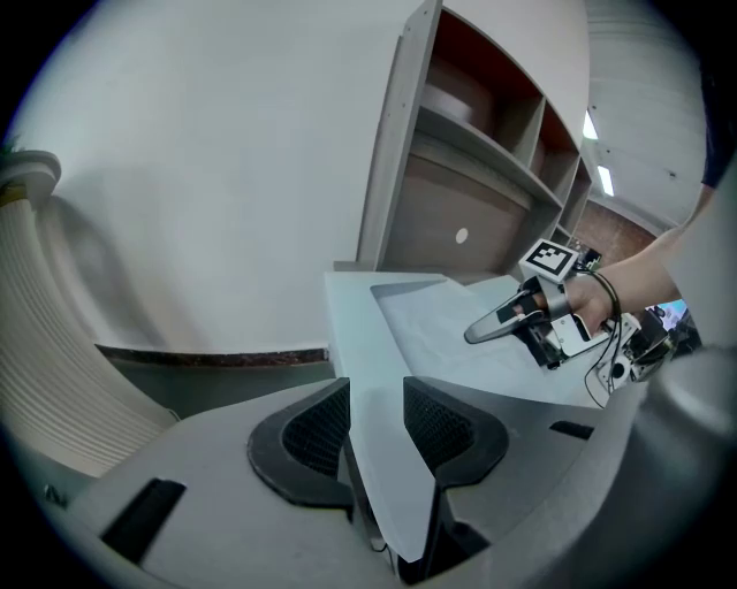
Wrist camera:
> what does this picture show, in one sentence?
it's a fisheye view from a gripper facing a white table by a shelf unit, with a person's hand working a device on the right.
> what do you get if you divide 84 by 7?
84 divided by 7 is 12.
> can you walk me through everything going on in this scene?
a gripper with two black textured fingertips points toward a white table that has a pale, flat sheet-like thing on it. on the right, someone's arm reaches in wearing a hand-held device with a black and white square marker on top. behind that there's a grey shelf unit against a plain pale wall, and a ribbed white column stands on the left.
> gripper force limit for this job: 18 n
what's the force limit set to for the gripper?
18 n
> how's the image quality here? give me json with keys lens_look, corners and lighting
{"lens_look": "wide fisheye distortion", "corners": "dark", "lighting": "indoor, fairly even"}
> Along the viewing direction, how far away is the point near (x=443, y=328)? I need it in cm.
24.8 centimeters
